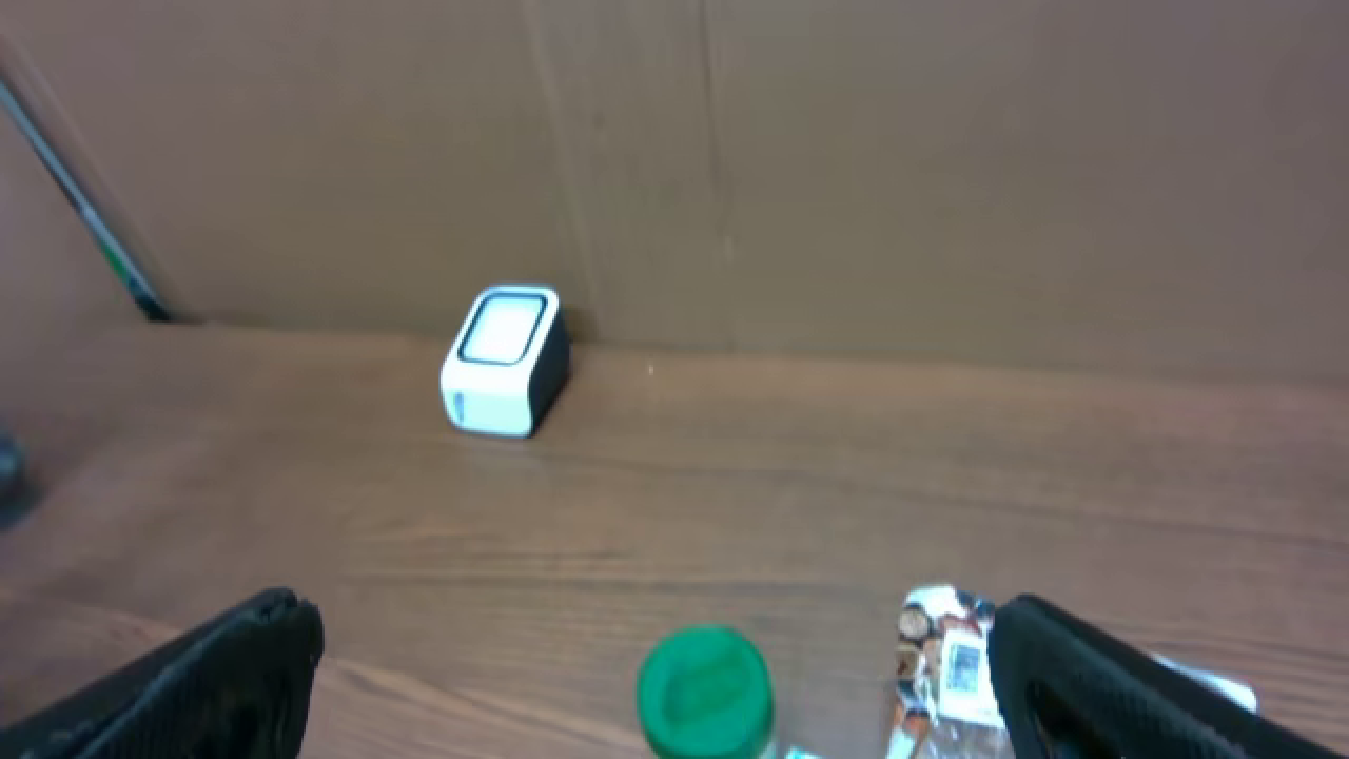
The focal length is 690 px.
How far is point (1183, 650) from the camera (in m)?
0.391
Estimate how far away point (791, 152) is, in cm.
54.6
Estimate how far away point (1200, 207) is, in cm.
48.8
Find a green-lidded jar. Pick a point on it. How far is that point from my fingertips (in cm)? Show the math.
Where the fingertips would meet: at (666, 628), depth ≈ 9.5 cm
Green-lidded jar: at (705, 686), depth ≈ 32.8 cm
Ahead = object depth - fingertip depth = 32.8 - 9.5 = 23.3 cm
Right of the fingertips ≈ 1.8 cm
Down from the fingertips ≈ 11.4 cm
Straight-line distance = √(ahead² + right² + down²) = √(23.3² + 1.8² + 11.4²) = 26.0 cm
